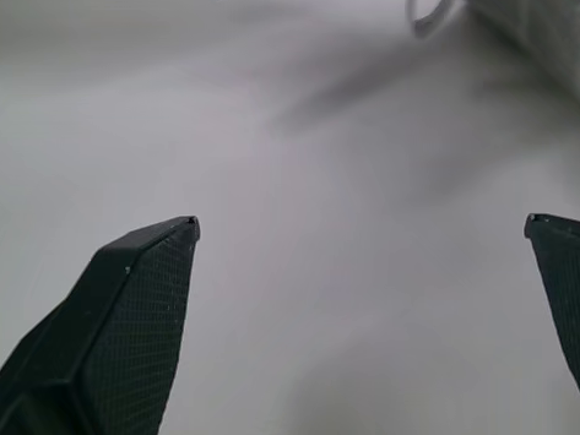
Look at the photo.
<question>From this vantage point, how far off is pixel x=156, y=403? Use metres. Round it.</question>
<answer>0.08 m</answer>
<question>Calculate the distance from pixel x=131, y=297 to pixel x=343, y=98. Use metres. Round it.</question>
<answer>0.16 m</answer>
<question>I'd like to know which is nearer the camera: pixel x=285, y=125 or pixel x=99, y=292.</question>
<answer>pixel x=99, y=292</answer>
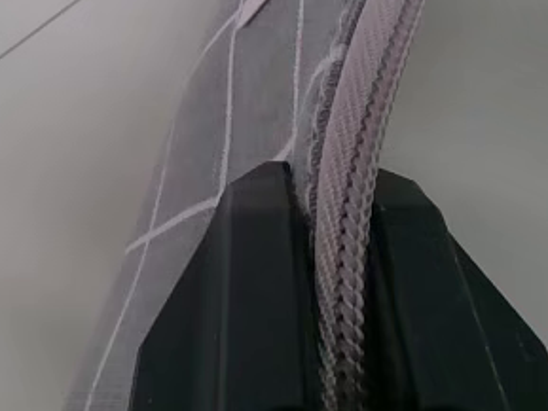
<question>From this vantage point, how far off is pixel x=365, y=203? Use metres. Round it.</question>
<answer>0.07 m</answer>
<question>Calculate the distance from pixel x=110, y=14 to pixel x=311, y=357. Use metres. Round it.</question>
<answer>0.21 m</answer>
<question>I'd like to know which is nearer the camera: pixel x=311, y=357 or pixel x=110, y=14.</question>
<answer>pixel x=311, y=357</answer>
